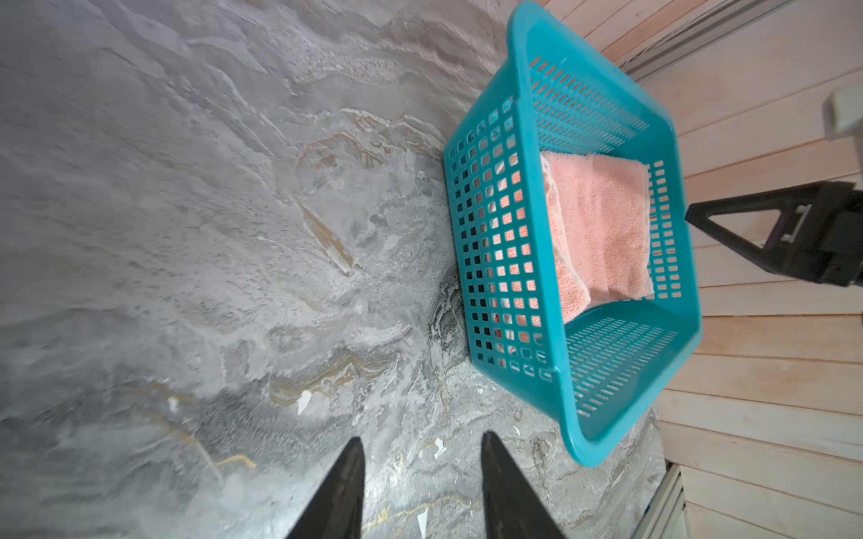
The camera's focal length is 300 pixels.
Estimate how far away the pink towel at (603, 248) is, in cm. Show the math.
Real size: about 17.5 cm
Edge pixels: (593, 155), (610, 301)
Size in the image = sqrt((610 - 593)^2 + (301 - 155)^2) = 147 px
Depth = focal length * real size / size in the image = 300 * 17.5 / 147 = 35.7 cm
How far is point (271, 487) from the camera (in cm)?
16.8
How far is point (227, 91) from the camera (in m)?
0.171
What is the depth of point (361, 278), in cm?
21.2
